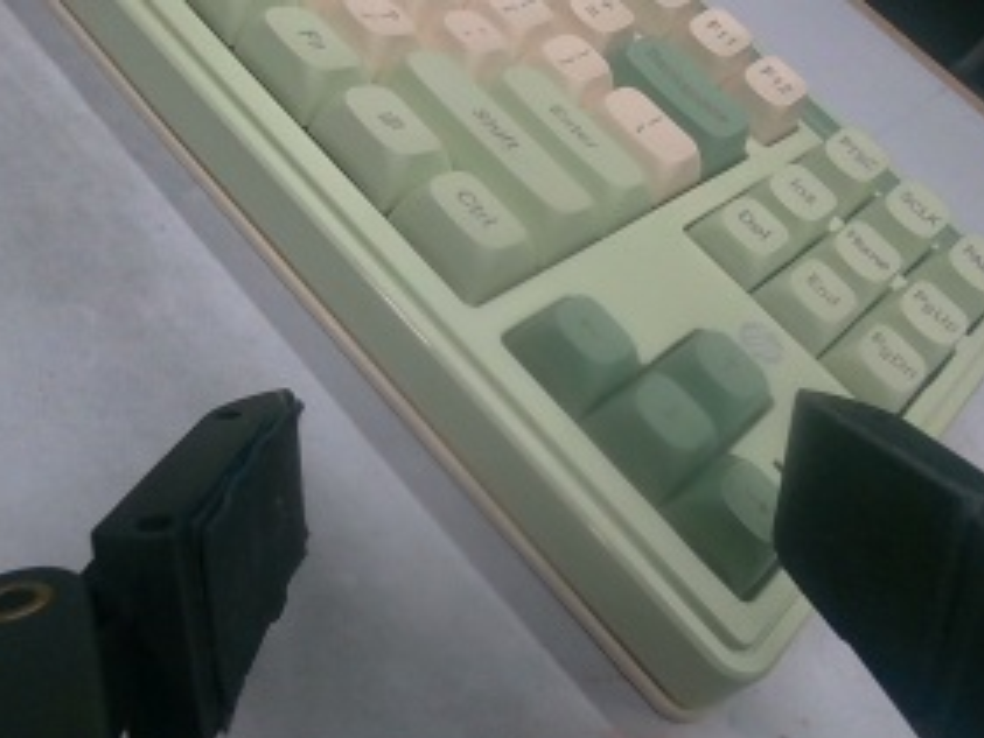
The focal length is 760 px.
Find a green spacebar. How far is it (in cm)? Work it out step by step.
Position in the image: (492, 148)
Opposite edges: (406, 58), (583, 243)
Span in pixels = sqrt((583 - 406)^2 + (243 - 58)^2) = 256 px
Real span: about 4.9 cm
Depth = focal length * real span / span in pixels = 760 * 4.9 / 256 = 14.5 cm
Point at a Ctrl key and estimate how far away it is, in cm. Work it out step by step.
Position in the image: (453, 218)
Opposite edges: (420, 189), (512, 281)
Span in pixels = sqrt((512 - 420)^2 + (281 - 189)^2) = 130 px
Real span: about 2.2 cm
Depth = focal length * real span / span in pixels = 760 * 2.2 / 130 = 12.9 cm
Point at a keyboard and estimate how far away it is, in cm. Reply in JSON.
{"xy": [604, 250], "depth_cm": 14.6}
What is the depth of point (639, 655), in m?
0.12
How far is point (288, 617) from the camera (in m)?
0.11
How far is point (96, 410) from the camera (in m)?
0.12
